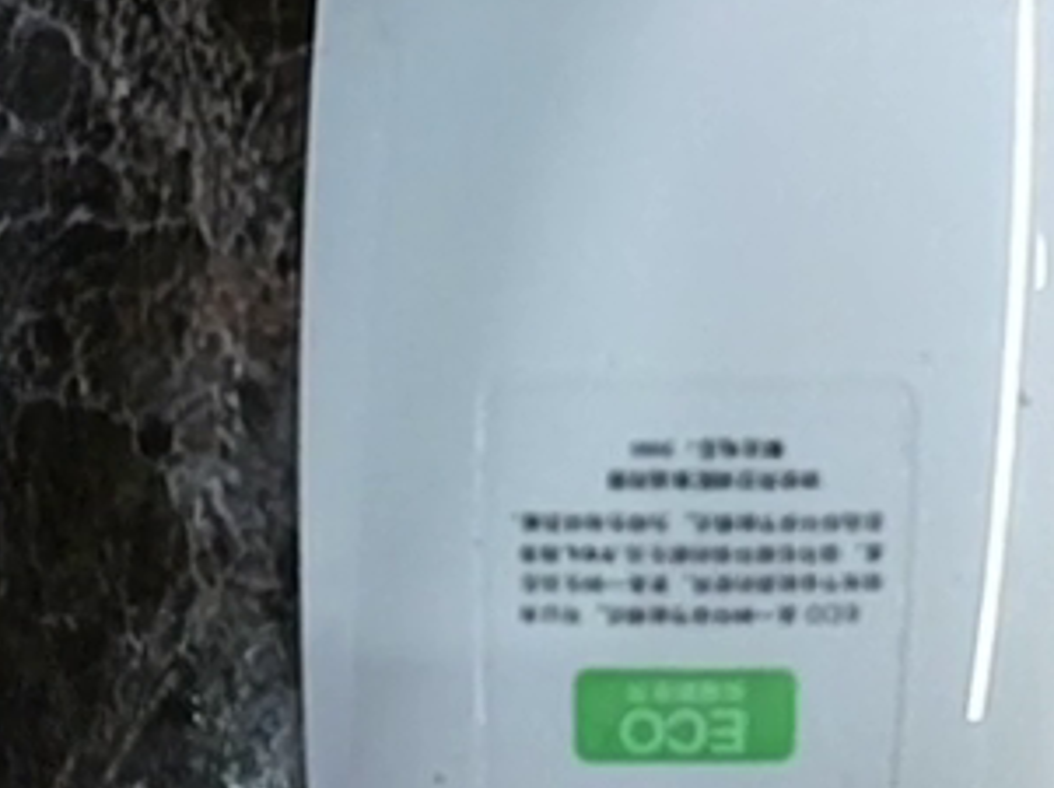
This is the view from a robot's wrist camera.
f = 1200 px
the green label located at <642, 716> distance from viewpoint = 0.08 metres.
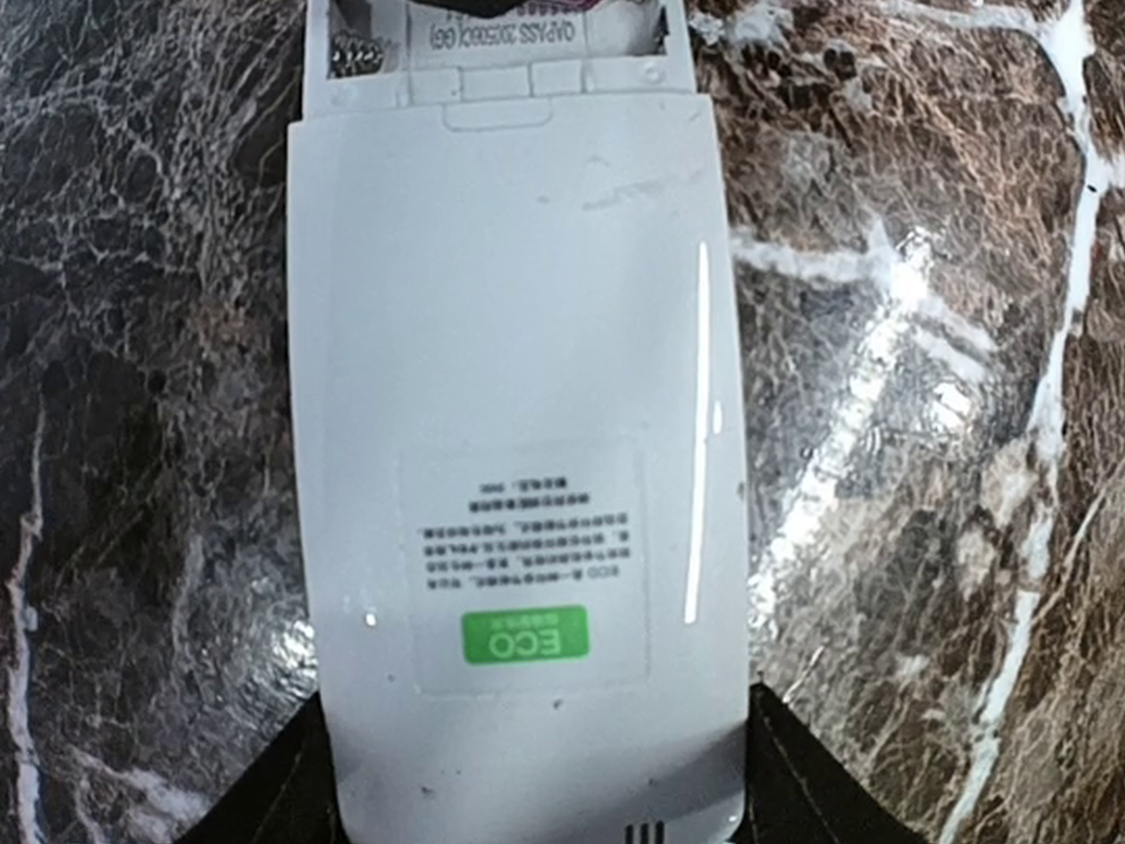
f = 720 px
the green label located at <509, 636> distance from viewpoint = 0.08 metres.
